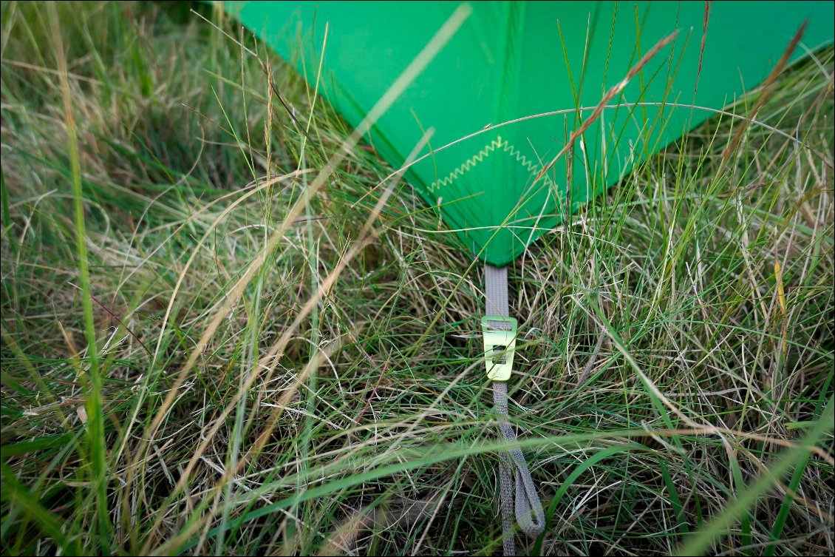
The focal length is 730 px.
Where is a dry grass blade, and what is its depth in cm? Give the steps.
Location: (606, 101)
Endpoints: (534, 180), (676, 29)
Size in the image = √((676 − 534)² + (180 − 29)²) = 207 px
Physical size ≈ 10.8 cm
Depth = focal length × physical size / size in the image = 730 × 10.8 / 207 = 38.1 cm
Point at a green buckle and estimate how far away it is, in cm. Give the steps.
Location: (499, 347)
Endpoints: (498, 317), (500, 381)
Size in the image = √((500 − 498)² + (381 − 317)²) = 64 px
Physical size ≈ 4.3 cm
Depth = focal length × physical size / size in the image = 730 × 4.3 / 64 = 49.0 cm
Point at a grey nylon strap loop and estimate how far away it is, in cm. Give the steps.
Location: (512, 458)
Endpoints: (489, 265), (514, 554)
Size in the image = √((514 − 489)² + (554 − 265)²) = 290 px
Physical size ≈ 17.3 cm
Depth = focal length × physical size / size in the image = 730 × 17.3 / 290 = 43.5 cm
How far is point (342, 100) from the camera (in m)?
0.667
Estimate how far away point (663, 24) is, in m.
0.574
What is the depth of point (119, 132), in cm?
74.0
